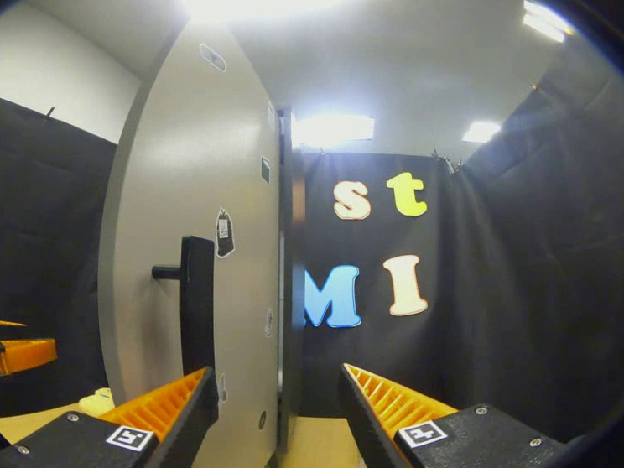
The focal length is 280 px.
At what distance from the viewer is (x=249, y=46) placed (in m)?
1.472

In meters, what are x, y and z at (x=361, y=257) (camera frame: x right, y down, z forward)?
(0.218, 0.113, 1.162)

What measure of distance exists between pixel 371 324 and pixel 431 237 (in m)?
0.520

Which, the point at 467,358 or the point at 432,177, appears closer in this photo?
the point at 467,358

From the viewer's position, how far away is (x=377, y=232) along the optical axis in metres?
1.216

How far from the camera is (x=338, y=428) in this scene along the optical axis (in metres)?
0.610

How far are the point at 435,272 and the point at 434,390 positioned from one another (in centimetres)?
56.2

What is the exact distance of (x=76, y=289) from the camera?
754mm

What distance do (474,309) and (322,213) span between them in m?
0.854

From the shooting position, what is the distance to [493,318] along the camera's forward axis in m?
0.740

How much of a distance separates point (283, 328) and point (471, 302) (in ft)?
2.676

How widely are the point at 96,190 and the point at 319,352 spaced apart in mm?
1315

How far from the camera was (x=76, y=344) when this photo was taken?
0.646 m

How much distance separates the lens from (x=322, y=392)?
2.858 feet

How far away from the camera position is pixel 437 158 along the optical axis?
4.585 ft

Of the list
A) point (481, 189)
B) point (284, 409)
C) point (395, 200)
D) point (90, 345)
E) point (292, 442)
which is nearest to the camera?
point (284, 409)

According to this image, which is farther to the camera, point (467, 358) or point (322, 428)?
point (467, 358)

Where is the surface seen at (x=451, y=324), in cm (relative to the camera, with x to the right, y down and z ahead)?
(57.0, 38.9, 90.9)

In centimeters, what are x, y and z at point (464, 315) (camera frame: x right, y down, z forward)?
(60.2, 34.0, 87.4)

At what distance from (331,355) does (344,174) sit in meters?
1.028

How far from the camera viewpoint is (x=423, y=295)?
1.011 meters

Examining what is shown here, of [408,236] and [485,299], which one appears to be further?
[408,236]

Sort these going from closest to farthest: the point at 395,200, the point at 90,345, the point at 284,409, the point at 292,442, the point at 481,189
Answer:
the point at 284,409
the point at 292,442
the point at 90,345
the point at 481,189
the point at 395,200
